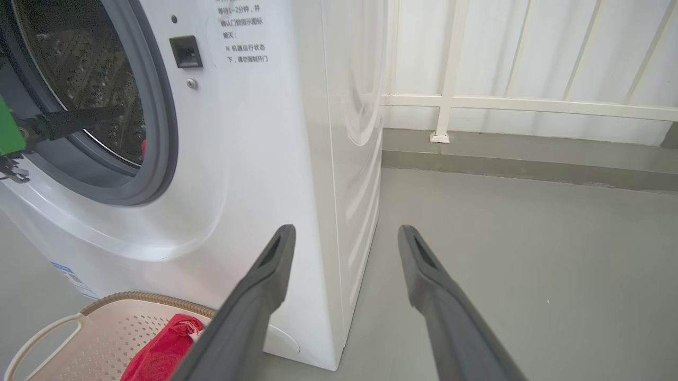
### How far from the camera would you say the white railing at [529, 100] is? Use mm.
889 mm

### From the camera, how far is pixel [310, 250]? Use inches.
10.0 in

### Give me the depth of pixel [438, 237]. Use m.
0.700 m

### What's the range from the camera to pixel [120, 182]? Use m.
0.328 m

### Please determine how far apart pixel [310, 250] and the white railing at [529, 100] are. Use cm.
103.9 cm

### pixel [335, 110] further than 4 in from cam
yes

